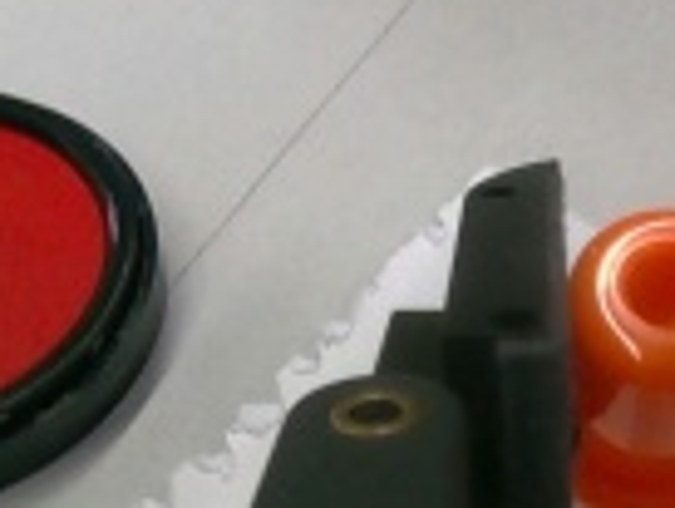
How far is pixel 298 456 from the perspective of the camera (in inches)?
2.76

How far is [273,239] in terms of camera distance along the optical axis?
186 millimetres

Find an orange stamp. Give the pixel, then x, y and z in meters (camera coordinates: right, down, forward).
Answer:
(667,367), at (0.029, 0.010, 0.092)

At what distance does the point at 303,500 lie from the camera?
66mm

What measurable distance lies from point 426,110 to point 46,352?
82 millimetres

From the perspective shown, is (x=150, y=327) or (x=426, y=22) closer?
(x=150, y=327)

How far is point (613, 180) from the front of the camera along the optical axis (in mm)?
193

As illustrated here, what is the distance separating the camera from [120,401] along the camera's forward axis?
0.168 m

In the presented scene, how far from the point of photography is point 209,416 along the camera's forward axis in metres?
0.166

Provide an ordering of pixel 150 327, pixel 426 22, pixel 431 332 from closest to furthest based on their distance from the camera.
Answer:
pixel 431 332 → pixel 150 327 → pixel 426 22

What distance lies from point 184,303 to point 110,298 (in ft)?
0.055

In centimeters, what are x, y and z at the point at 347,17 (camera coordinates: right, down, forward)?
(0.3, -4.6, 21.9)

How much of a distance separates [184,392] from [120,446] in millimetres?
12

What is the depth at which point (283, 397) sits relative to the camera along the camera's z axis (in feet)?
0.549

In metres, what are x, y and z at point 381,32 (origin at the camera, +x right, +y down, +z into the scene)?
(0.010, -0.043, 0.216)

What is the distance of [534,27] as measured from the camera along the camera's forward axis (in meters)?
0.218

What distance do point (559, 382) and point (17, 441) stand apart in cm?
9.8
